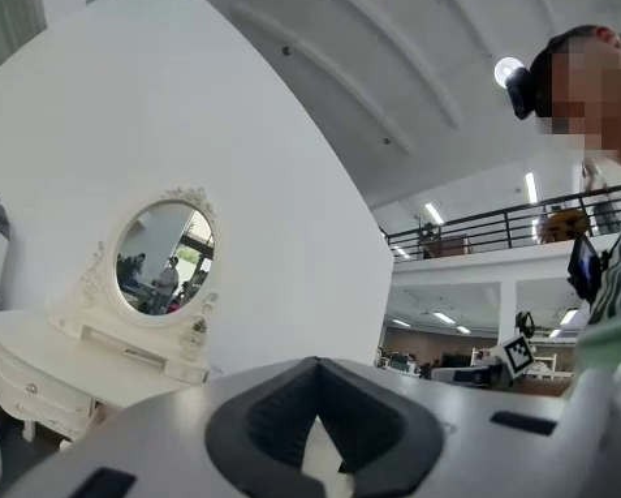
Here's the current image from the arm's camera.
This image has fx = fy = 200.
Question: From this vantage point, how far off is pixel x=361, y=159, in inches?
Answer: Approximately 204.6 in.

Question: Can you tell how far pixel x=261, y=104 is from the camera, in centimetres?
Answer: Approximately 127.3 cm.

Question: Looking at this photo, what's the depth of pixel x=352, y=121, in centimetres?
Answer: Approximately 446.5 cm.

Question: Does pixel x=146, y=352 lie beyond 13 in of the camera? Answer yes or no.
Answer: Yes.

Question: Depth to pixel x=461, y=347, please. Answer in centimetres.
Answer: Approximately 513.4 cm.

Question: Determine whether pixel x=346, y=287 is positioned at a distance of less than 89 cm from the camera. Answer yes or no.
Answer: No.

